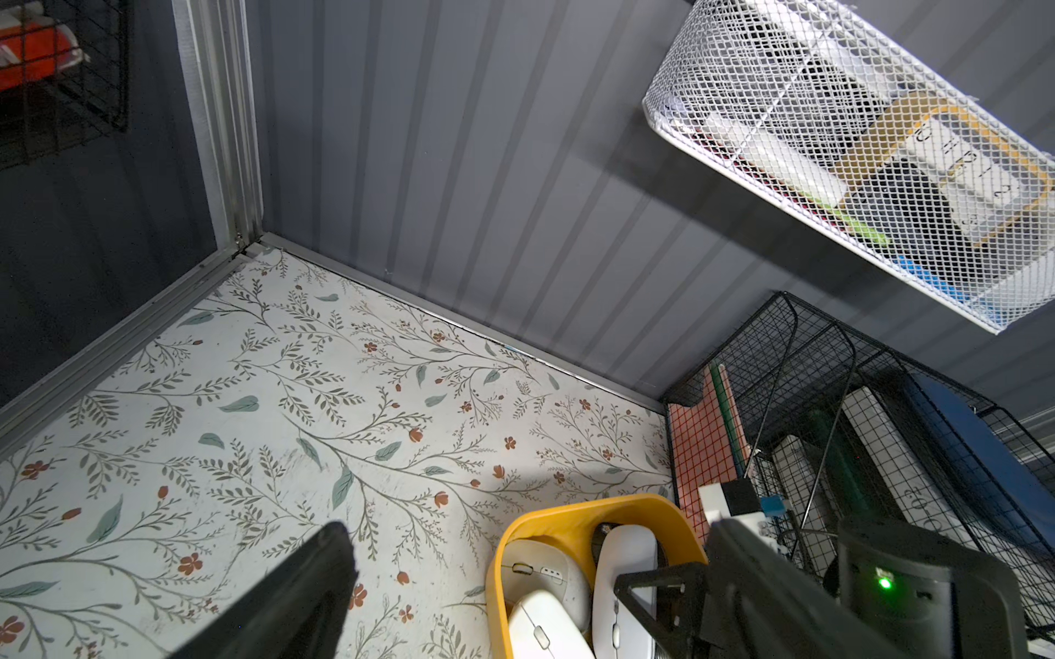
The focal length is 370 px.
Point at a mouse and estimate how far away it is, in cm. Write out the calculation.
Position in the image: (536, 566)
Edge pixels: (501, 561), (590, 599)
Apparent size = √((590 − 501)² + (599 − 561)²) = 97 px
Physical size ≈ 9.1 cm
Depth = focal length × physical size / apparent size = 370 × 9.1 / 97 = 34.7 cm
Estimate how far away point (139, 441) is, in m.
0.323
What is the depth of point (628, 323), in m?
0.566
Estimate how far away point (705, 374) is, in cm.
55.3
